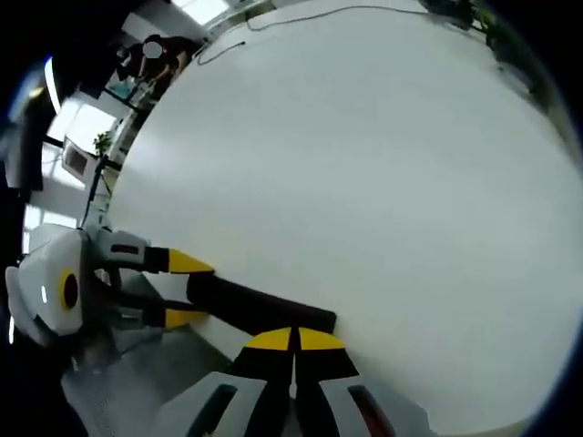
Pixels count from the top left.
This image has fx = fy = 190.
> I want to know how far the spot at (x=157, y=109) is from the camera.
0.480 meters
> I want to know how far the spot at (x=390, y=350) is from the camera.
0.106 meters
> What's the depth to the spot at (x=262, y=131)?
0.192 meters
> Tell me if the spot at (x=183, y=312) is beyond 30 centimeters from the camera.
Nope
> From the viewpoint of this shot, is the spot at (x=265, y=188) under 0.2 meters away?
Yep
